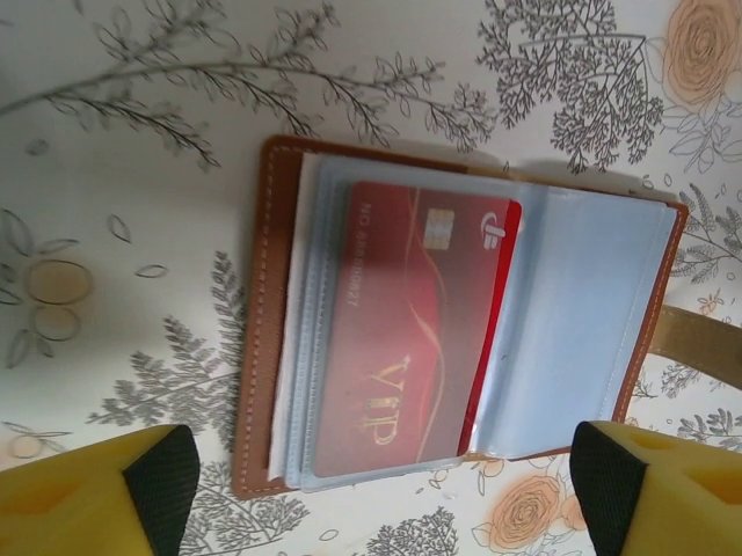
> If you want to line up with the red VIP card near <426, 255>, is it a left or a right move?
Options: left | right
right
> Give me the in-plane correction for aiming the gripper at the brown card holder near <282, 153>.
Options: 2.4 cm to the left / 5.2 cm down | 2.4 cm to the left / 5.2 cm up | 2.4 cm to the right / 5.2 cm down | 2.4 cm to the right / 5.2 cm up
2.4 cm to the left / 5.2 cm up
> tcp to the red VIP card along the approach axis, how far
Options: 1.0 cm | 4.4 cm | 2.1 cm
4.4 cm
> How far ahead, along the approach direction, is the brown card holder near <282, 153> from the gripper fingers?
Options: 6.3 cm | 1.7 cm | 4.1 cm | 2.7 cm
4.1 cm
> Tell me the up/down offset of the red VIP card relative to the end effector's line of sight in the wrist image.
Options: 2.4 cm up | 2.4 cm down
2.4 cm up
